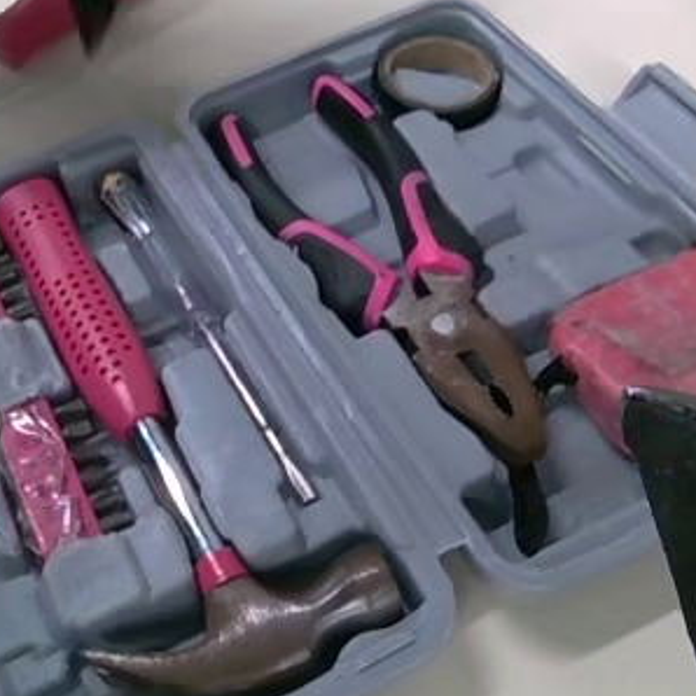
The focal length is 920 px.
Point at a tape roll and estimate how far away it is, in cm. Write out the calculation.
Position in the image: (440, 73)
Edge pixels: (377, 65), (498, 91)
Span in pixels = √((498 − 377)² + (91 − 65)²) = 124 px
Real span ≈ 4.3 cm
Distance = focal length × real span / span in pixels = 920 × 4.3 / 124 = 31.9 cm
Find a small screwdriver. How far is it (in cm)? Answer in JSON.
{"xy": [33, 22], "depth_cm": 35.9}
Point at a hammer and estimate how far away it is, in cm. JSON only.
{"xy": [267, 638], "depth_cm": 21.4}
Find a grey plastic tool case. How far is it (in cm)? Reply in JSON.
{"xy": [580, 195], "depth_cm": 28.6}
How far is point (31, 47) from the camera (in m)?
0.361
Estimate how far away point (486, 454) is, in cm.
23.9
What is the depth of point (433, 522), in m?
0.227
